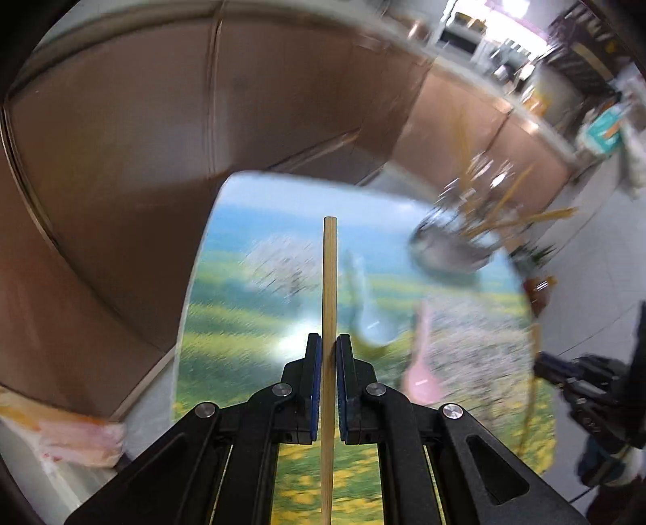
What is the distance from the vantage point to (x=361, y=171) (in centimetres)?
105.4

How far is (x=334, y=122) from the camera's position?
0.578 m

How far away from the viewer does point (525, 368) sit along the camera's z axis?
12.78 inches

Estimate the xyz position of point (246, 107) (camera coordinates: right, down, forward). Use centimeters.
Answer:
(-13.0, -26.7, 31.7)

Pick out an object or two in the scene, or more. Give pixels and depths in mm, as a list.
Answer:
- chopstick (329, 278): 133 mm
- rack (451, 246): 340 mm

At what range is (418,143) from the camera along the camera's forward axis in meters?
1.163

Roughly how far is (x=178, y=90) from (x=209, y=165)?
0.496ft

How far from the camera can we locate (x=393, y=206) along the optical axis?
454 mm

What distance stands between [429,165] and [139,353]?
1.498 meters

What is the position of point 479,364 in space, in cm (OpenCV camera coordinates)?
(22.9, 13.5, 30.9)

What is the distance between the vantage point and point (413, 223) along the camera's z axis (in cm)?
44.2

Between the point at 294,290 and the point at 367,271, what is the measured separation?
110mm

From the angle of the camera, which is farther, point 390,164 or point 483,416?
point 390,164

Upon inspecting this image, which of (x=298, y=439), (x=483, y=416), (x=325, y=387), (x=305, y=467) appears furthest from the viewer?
(x=483, y=416)

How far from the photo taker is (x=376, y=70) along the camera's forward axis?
526 mm

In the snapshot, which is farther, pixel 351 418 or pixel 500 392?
pixel 500 392

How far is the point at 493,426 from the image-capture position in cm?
25.5

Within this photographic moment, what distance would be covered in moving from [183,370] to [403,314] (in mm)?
282
